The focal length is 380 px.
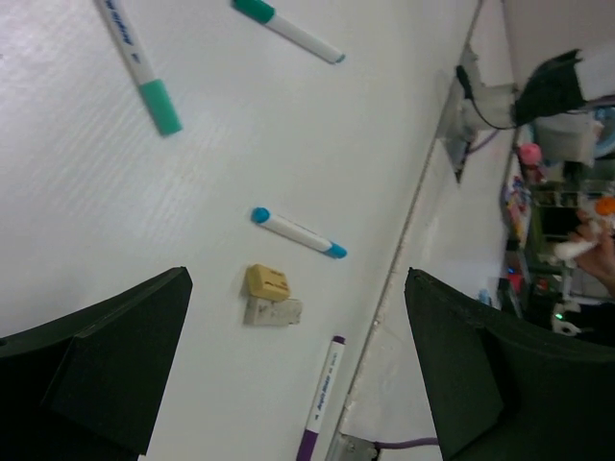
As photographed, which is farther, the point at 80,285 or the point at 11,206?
the point at 80,285

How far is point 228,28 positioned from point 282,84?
60 mm

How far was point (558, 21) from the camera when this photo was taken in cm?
72.7

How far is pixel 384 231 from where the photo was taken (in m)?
0.448

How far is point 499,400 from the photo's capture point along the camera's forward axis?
76 mm

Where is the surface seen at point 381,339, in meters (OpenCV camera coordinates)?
(0.086, 0.132, 0.456)

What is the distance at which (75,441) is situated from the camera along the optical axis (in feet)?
0.262

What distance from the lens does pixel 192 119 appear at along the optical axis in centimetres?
23.9

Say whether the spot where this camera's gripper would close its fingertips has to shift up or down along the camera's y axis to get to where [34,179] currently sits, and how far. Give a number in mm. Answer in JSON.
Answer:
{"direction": "up", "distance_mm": 43}

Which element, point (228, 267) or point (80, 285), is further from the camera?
point (228, 267)

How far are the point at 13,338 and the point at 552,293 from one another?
1357mm

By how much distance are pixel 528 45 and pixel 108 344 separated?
95.5cm

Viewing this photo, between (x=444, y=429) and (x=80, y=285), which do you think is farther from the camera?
(x=80, y=285)

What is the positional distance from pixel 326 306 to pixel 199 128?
0.681ft

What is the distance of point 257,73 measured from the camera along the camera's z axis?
10.91 inches

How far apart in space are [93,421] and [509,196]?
939mm

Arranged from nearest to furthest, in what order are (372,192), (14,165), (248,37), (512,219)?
(14,165), (248,37), (372,192), (512,219)

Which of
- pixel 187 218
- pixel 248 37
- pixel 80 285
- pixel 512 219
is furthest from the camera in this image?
pixel 512 219

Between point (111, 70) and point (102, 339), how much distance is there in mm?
167

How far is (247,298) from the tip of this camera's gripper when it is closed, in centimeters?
14.8

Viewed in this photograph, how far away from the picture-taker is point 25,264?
0.177m

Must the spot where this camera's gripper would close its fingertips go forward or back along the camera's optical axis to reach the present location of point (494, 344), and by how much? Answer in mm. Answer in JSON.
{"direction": "back", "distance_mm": 71}

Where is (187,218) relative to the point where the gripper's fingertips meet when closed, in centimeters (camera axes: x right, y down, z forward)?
(-7.3, -2.7, 9.3)

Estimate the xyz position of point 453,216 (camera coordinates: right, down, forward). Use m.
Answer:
(0.234, -0.024, 0.619)

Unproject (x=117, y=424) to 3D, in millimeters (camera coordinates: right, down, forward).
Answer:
(-50, 50, 96)

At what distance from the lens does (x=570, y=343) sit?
75 mm

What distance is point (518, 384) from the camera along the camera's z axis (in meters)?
0.069
